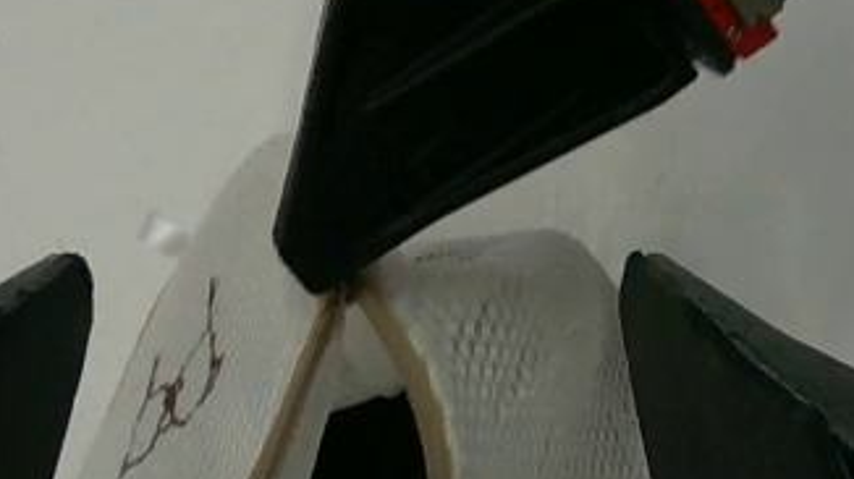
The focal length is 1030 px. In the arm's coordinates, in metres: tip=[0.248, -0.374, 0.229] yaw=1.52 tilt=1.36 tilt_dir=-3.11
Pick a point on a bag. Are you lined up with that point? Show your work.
Bag: pixel (499, 344)
Going straight down, the gripper lands at: (481, 360)
Gap right in the image ≈ 0.002 m
Gap up in the image ≈ 0.005 m
Image right, in the arm's axes = (cos(yaw), sin(yaw)) = (cos(1.52), sin(1.52)) = (0.051, 0.999)
Image up, in the arm's axes = (-sin(yaw), cos(yaw)) = (-0.999, 0.051)
Move = gap right * image right + gap up * image up = 0.002 * (0.051, 0.999) + 0.005 * (-0.999, 0.051) = (-0.005, 0.002) m
Goal = tip + move = (0.248, -0.374) + (-0.005, 0.002) = (0.243, -0.372) m
Distance to move = sqrt((-0.005)^2 + 0.002^2) = 0.005 m
Lined up (within 0.02 m)? 0.005 < 0.02, so yes
